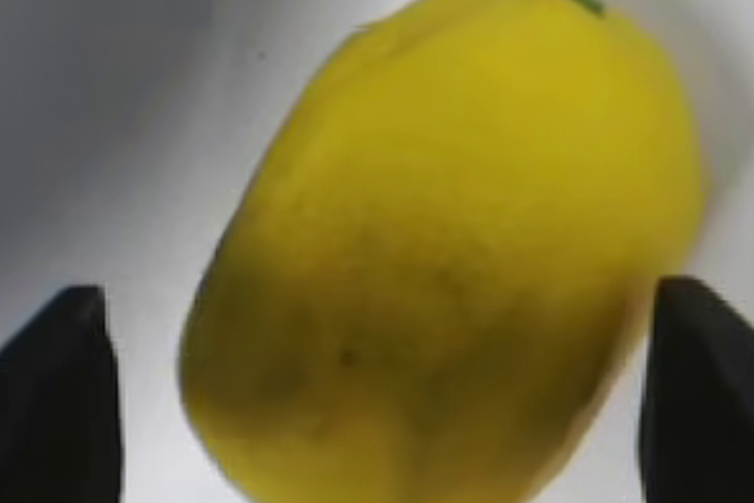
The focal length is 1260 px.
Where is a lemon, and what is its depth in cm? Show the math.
Pixel: (470, 204)
Edge pixels: (264, 155), (617, 374)
Apparent span = sqrt((617 - 264)^2 + (374 - 155)^2) = 415 px
True span: about 4.3 cm
Distance = focal length * true span / apparent span = 1260 * 4.3 / 415 = 13.1 cm
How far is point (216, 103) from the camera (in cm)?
17.5
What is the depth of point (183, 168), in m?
0.179
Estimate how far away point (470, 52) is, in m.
0.124
